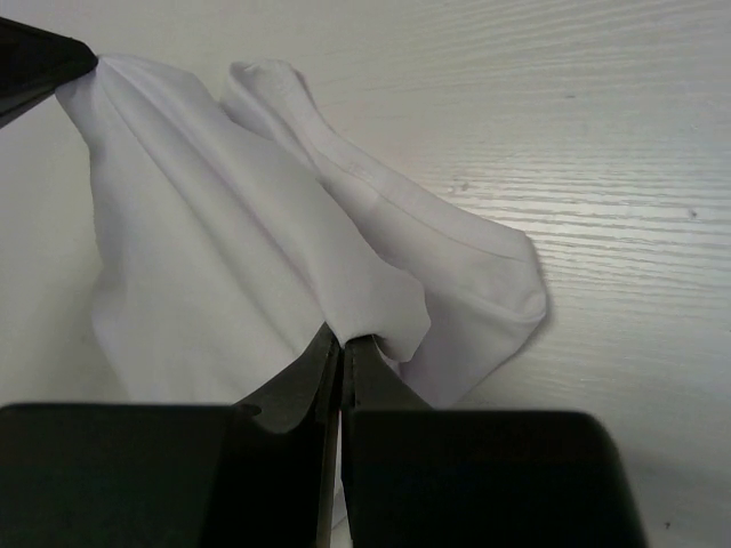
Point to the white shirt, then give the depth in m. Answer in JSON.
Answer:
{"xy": [230, 251], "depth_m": 0.209}

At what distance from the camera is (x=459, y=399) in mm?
203

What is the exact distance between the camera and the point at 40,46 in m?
0.231

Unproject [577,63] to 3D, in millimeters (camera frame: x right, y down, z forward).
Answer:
(90, -93, 188)

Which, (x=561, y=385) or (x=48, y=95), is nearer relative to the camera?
(x=561, y=385)

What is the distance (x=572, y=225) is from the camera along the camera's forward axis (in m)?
0.185

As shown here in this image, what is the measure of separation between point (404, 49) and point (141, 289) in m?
0.192

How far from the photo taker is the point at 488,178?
0.205 m

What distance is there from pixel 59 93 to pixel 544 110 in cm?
25.1

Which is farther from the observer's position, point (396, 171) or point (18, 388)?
point (18, 388)

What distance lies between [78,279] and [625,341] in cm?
40.8

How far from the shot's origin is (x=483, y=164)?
8.12 inches

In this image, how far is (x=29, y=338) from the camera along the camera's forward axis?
41.9 centimetres

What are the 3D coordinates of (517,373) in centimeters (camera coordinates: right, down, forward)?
(6.5, 4.0, 19.2)

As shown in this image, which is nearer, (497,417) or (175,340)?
(497,417)

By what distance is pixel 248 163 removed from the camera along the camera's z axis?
0.208 metres

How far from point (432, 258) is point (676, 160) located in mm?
103

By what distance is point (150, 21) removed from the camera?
1.166 feet
